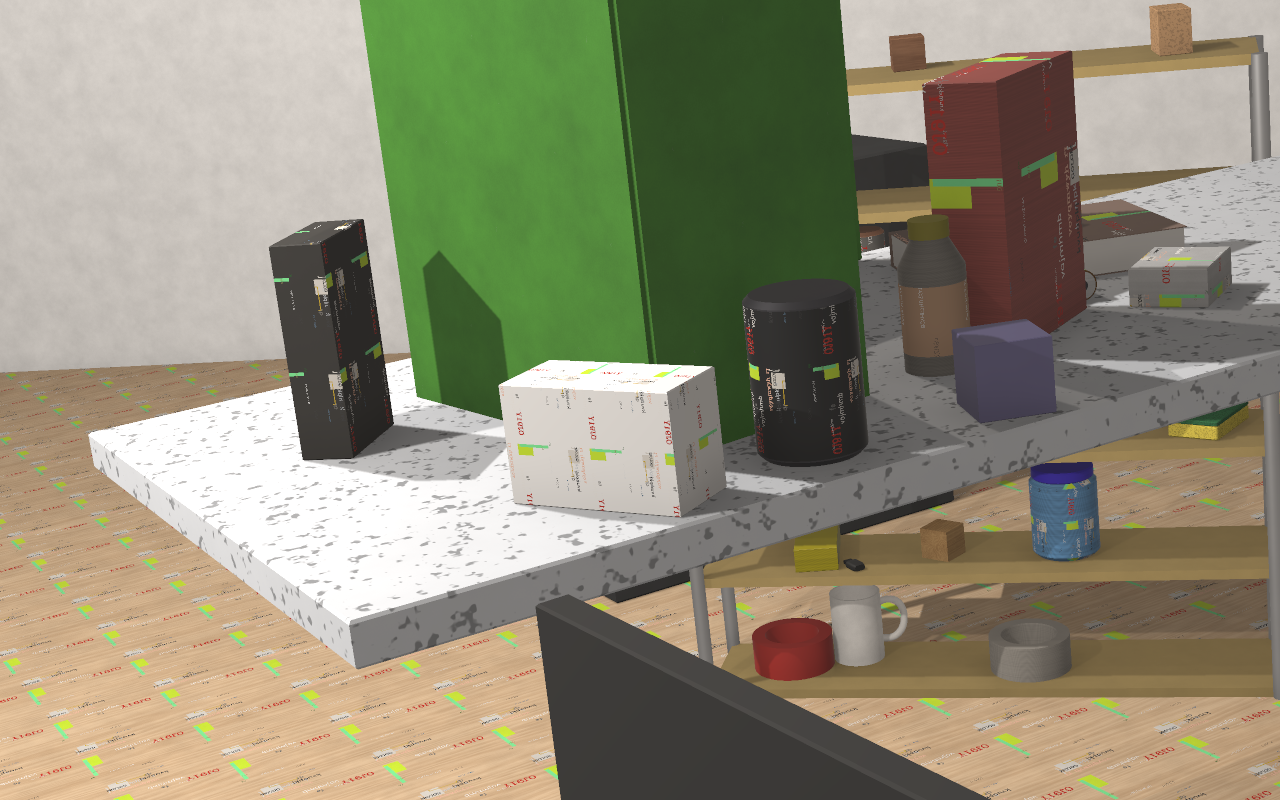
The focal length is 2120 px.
depth from camera for the block at x=1004, y=370
No need to be exact. Answer in a sentence.
The camera is 1.4 m from the block at x=1004, y=370.

Any idea how far the box at x=1010, y=184 is from the block at x=1004, y=370? No need to be exact. Tell me briefly.
Just about 0.2 m.

Is the surface at x=433, y=179 further away from the camera than the surface at x=797, y=780? (Y/N)
Y

quick q: the surface at x=224, y=729 farther from cam than the surface at x=569, y=264? (Y/N)
Y

What's the z-distance of the box at x=1010, y=184 from the camera? No need to be exact. Tell me briefly.
1.6 m from the camera.

